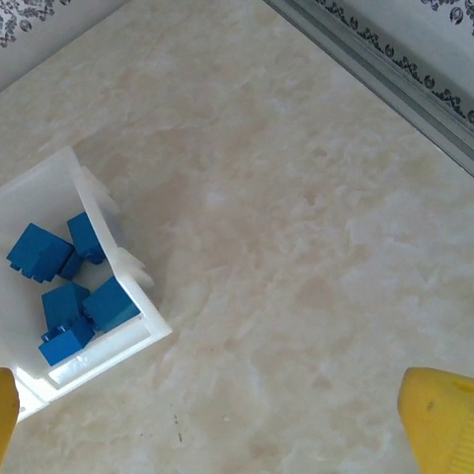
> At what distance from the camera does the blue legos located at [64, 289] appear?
34.5 cm
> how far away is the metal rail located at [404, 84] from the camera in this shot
40.2 cm
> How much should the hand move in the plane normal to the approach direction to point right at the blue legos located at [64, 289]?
Left: 12.6 cm / down: 11.7 cm
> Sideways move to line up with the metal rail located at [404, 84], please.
Right: 20.8 cm
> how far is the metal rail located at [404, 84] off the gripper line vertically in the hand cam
Up: 4.5 cm
